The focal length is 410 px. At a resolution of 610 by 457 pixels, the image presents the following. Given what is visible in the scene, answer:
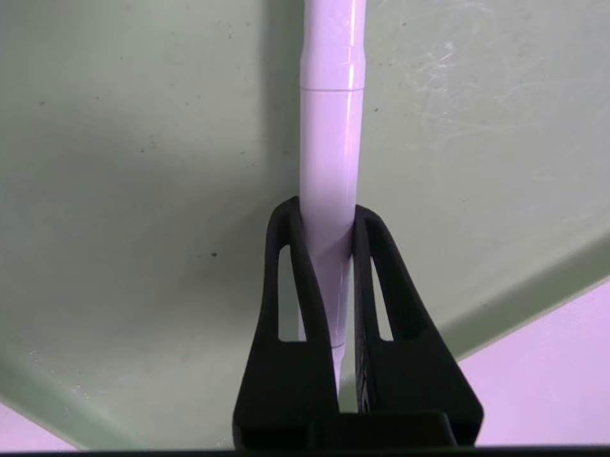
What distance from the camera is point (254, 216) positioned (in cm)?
13.2

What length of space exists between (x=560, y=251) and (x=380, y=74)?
3.84 inches

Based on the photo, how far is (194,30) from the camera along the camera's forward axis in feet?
0.352

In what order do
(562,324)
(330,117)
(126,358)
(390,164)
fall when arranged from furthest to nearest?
(562,324), (126,358), (390,164), (330,117)

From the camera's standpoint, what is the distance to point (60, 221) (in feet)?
0.410

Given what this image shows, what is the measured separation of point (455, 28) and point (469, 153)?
3.8cm

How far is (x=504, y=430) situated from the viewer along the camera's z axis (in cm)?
20.0

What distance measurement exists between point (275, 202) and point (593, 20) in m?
0.107

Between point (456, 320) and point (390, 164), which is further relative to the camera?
point (456, 320)

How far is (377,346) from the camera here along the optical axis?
0.081 metres

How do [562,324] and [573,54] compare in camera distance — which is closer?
[573,54]

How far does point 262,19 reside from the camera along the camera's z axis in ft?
0.355

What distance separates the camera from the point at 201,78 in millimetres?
112

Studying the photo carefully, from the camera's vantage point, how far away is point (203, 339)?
15.1 cm

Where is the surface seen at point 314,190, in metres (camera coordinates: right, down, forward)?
(0.003, -0.010, 0.111)

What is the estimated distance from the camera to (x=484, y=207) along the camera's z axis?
0.142 metres

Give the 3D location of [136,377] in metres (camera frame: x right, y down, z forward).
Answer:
(-0.065, 0.058, 0.156)

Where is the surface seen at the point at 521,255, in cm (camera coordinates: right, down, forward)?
(8.0, 1.0, 15.3)

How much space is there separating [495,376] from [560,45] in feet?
0.443

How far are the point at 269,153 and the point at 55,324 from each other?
9.7 cm

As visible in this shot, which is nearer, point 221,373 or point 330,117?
point 330,117

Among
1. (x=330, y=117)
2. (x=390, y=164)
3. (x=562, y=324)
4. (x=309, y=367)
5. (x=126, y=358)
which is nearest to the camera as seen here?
(x=309, y=367)
